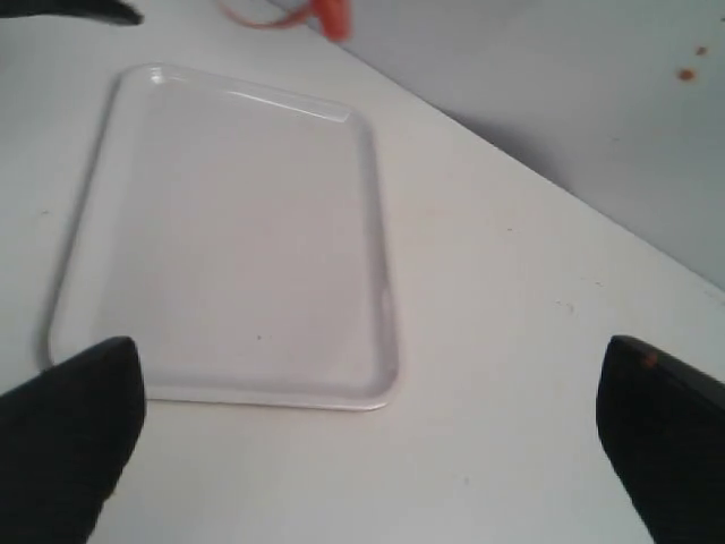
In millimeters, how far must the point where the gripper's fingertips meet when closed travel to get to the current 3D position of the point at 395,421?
223

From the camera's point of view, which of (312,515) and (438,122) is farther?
(438,122)

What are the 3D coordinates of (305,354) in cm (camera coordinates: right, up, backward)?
(-3.4, -6.3, -33.6)

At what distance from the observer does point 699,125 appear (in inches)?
17.39

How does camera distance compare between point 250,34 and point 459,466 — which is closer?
point 459,466

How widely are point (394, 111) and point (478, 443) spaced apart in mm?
301

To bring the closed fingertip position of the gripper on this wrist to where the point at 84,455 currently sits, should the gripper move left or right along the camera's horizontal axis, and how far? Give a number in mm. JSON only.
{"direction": "left", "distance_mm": 50}

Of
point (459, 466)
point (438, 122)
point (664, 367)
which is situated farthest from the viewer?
point (438, 122)

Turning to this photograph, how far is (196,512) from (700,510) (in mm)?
240

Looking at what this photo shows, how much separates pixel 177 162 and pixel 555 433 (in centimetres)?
31.2

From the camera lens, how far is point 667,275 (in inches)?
19.72

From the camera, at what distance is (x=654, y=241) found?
20.52 inches

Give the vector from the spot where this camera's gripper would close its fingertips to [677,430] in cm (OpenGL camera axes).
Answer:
(5.1, 0.4, 2.6)

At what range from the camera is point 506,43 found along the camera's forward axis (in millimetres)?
464

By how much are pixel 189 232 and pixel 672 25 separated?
1.215ft

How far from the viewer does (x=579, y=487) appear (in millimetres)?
346

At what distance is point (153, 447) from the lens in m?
0.281

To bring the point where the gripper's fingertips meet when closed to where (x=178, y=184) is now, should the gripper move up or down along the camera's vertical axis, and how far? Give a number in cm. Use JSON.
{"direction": "up", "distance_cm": 7.8}

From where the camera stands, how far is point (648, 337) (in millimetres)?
446

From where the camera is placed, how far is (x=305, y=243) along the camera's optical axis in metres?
0.386

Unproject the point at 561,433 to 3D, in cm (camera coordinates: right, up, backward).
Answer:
(12.9, -11.9, -36.5)

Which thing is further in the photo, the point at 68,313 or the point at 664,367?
the point at 68,313

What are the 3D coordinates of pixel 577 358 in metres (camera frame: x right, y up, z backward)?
(0.156, -0.079, -0.408)

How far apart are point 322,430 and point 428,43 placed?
34.7 cm

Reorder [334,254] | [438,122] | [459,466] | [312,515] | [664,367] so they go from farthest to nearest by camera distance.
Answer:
[438,122], [334,254], [459,466], [312,515], [664,367]

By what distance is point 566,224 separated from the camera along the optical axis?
0.496 meters

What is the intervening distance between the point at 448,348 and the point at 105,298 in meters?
0.214
